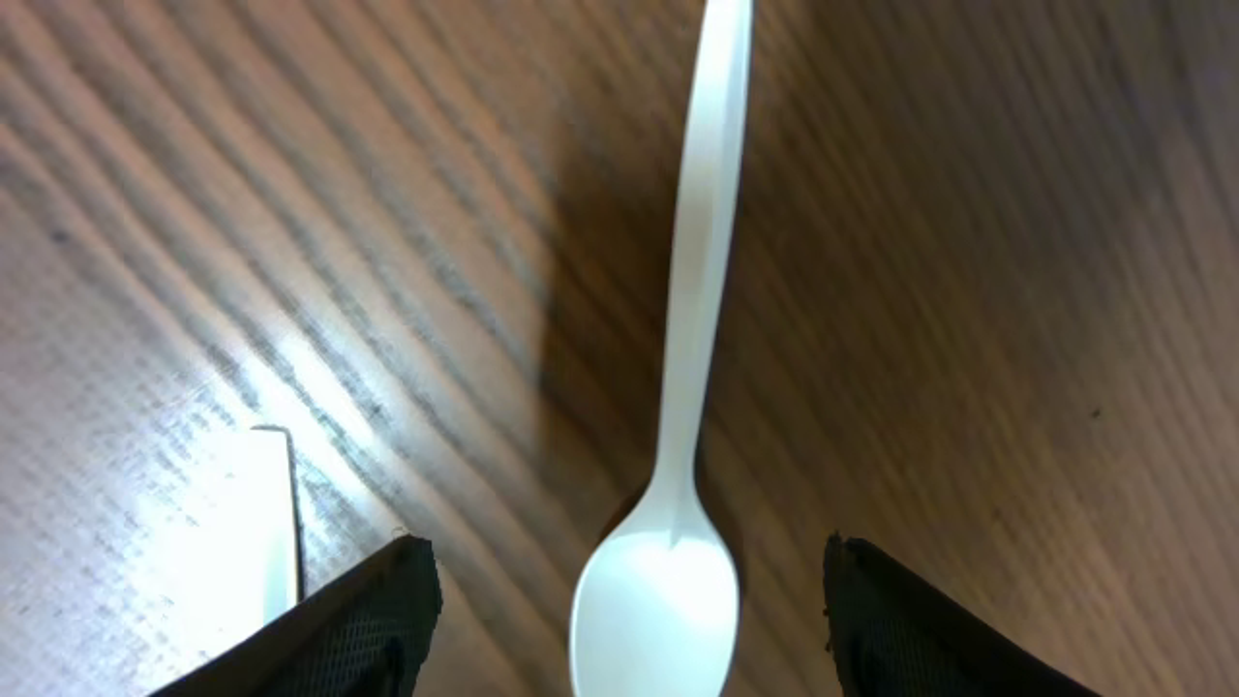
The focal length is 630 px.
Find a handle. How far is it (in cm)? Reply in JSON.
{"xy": [721, 78], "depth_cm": 12.6}
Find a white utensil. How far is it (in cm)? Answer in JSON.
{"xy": [655, 603], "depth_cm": 14.5}
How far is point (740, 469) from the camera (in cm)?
14.8
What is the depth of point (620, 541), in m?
0.14
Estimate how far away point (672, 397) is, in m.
0.14
